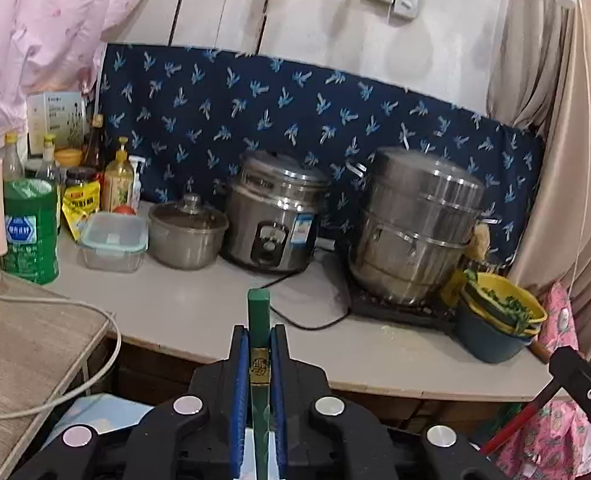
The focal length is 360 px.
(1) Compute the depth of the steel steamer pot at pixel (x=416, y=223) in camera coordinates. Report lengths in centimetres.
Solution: ~72.7 centimetres
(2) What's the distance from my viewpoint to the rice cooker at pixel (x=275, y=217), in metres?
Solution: ~0.811 metres
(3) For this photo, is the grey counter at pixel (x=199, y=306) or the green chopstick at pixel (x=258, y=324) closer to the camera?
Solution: the green chopstick
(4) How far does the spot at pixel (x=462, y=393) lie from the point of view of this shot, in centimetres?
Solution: ~62.1 centimetres
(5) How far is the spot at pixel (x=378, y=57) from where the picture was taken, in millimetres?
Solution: ~1044 millimetres
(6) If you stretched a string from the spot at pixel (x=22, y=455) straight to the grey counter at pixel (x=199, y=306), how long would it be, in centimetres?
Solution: ~44.5 centimetres
